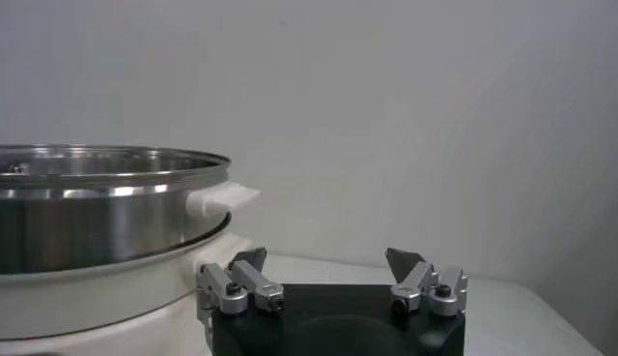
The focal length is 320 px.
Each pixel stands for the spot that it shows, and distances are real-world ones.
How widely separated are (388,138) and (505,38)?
254mm

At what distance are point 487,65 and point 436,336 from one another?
1.833 ft

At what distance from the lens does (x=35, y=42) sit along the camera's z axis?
691 millimetres

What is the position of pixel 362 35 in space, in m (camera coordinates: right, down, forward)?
(0.090, -0.264, 0.577)

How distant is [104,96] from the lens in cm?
68.9

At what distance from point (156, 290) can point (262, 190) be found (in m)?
0.38

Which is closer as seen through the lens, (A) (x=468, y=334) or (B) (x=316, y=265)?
(A) (x=468, y=334)

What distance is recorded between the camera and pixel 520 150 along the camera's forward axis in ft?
1.86

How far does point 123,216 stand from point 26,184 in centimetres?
6.4

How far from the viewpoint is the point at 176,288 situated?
0.30m

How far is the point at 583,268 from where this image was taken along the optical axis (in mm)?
590

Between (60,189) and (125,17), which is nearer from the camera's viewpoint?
(60,189)

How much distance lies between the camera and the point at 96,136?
0.71 m

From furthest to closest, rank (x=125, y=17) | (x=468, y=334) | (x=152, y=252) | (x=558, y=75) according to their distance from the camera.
(x=125, y=17)
(x=558, y=75)
(x=468, y=334)
(x=152, y=252)

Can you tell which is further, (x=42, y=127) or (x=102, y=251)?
(x=42, y=127)

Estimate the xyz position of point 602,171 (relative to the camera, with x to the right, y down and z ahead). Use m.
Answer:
(0.506, -0.018, 0.556)

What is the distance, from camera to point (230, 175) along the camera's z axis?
667 millimetres

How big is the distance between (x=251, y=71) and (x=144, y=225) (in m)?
0.45

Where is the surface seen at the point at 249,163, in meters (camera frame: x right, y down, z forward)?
(-0.129, -0.038, 0.654)

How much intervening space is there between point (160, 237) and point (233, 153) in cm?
40.2

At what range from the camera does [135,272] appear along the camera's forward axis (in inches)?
10.58

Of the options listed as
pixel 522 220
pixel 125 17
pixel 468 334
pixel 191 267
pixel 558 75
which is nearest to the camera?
pixel 191 267

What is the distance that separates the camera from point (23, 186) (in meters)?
0.22
